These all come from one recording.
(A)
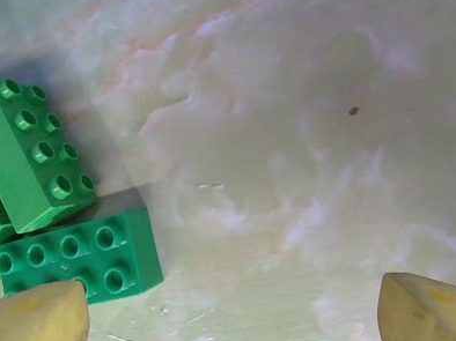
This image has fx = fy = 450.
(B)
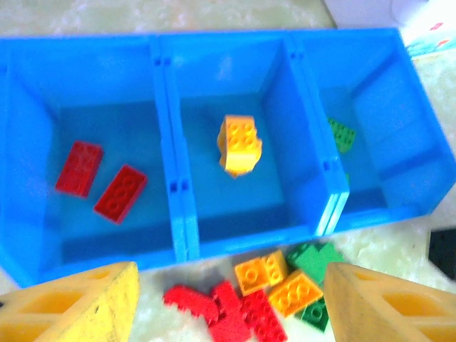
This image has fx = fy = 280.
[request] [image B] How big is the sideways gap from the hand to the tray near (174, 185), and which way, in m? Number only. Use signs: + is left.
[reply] 0.053
